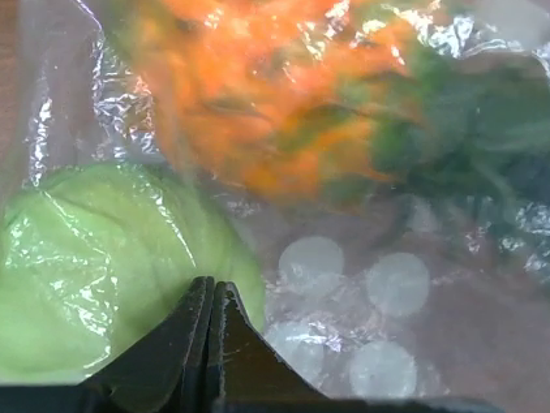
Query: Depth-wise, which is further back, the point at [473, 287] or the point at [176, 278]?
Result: point at [473, 287]
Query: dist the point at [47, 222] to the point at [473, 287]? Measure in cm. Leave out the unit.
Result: 19.5
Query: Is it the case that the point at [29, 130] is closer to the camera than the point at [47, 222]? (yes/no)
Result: no
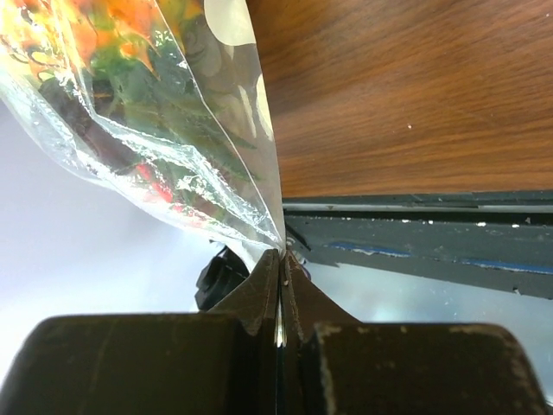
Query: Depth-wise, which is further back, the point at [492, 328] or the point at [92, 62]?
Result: point at [92, 62]
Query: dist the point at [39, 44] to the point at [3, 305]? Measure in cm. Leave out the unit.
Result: 59.9
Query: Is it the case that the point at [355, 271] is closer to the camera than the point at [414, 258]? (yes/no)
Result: no
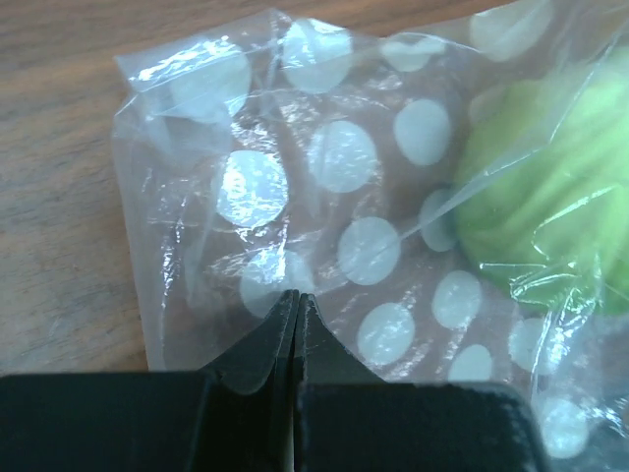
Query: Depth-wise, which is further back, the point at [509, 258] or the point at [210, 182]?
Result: point at [509, 258]
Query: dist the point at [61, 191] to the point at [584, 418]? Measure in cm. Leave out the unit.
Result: 26.8
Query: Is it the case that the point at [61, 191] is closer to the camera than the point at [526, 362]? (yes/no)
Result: yes
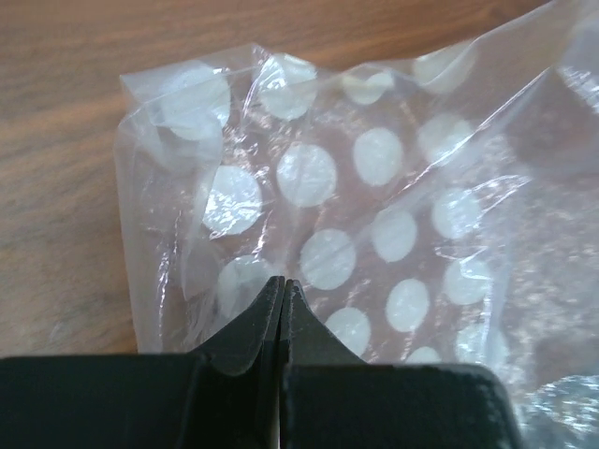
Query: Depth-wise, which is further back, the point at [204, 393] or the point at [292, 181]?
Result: point at [292, 181]
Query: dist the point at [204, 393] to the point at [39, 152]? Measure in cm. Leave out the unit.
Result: 13.7
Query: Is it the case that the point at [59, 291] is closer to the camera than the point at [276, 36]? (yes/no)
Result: yes
